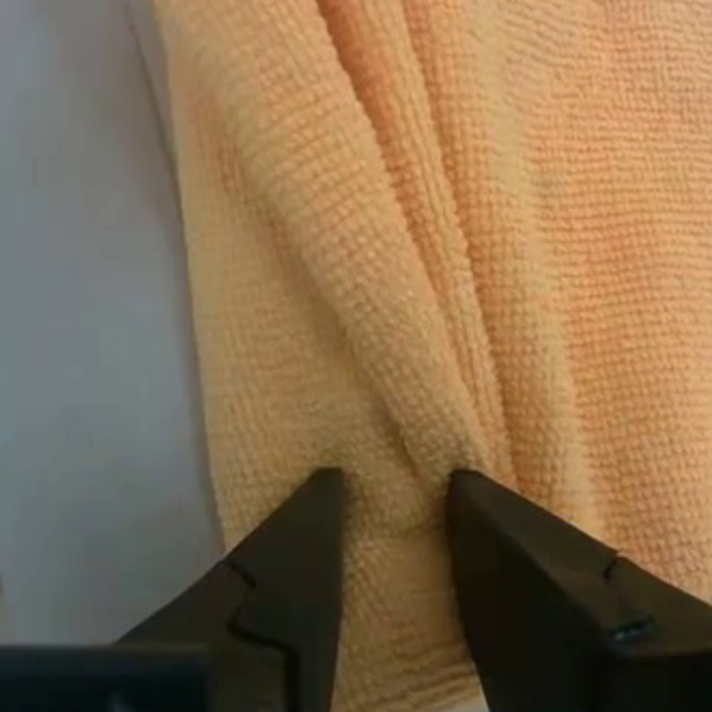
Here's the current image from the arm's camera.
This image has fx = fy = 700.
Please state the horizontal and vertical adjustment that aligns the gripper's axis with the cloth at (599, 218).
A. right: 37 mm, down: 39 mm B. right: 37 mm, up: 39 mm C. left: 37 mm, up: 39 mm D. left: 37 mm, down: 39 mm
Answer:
B
